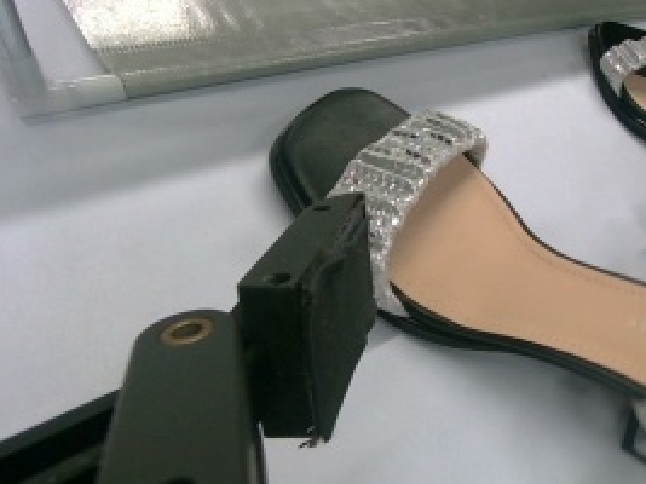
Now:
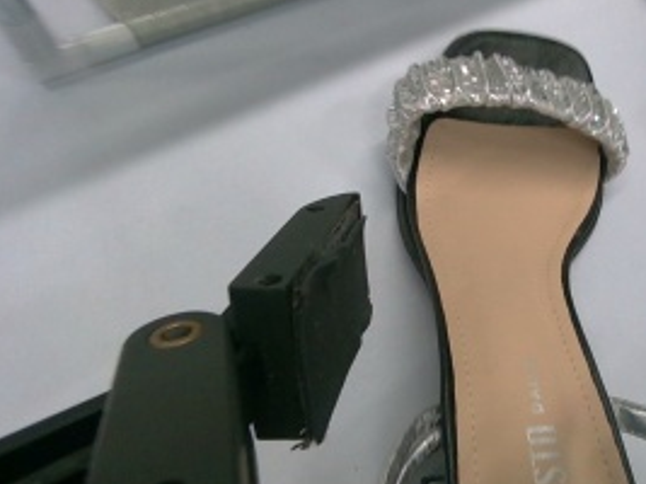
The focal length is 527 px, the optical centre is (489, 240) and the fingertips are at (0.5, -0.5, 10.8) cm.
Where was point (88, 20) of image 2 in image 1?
[81, 69]
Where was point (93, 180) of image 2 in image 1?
[53, 210]
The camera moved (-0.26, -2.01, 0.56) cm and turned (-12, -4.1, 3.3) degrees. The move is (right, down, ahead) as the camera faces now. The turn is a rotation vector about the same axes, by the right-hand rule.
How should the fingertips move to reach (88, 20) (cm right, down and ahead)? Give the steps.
Same point in image 1: (81, 69)
Lens distortion: small
Without the rotation = (81, 69) rotated by (12, 4.1, -3.3) degrees = (93, -26)
Parallax in y = -26 − 20 = -46 px
Pixels from centre = -26 − 240 = -266 px
Depth = (focal length × move down − pixels from centre × move ahead) / parallax = (527 × (-2.01) − (-266) × 0.56) / (-46) = (-1059.27 − (-148.96)) / (-46) = -910.31 / (-46) = 19.8 cm
Right of the camera = (x − centre x) × depth / focal length = (88 − 489) × 19.8 / 527 = -15.1 cm
Down from the camera = (y − centre y) × depth / focal length = (20 − 240) × 19.8 / 527 = -8.3 cm
From the fingertips = (right, down, depth) − fingertips = (-15.1, -8.3, 19.8) − (0.5, -0.5, 10.8) = (-15.6, -7.8, 9.0) cm
Between the fingers? no
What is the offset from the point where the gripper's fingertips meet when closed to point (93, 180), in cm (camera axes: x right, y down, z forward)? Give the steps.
Same point in image 1: (53, 210)
Lens distortion: small
Without the rotation = (53, 210) rotated by (12, 4.1, -3.3) degrees = (98, 125)
Parallax in y = 125 − 180 = -55 px
Pixels from centre = 125 − 240 = -115 px
Depth = (focal length × move down − pixels from centre × move ahead) / parallax = (527 × (-2.01) − (-115) × 0.56) / (-55) = (-1059.27 − (-64.4)) / (-55) = -994.87 / (-55) = 18.1 cm
Right of the camera ≈ -13.8 cm
Down from the camera ≈ -2.1 cm
From the fingertips = (right, down, depth) − fingertips = (-13.8, -2.1, 18.1) − (0.5, -0.5, 10.8) = (-14.3, -1.6, 7.3) cm
Between the fingers? no
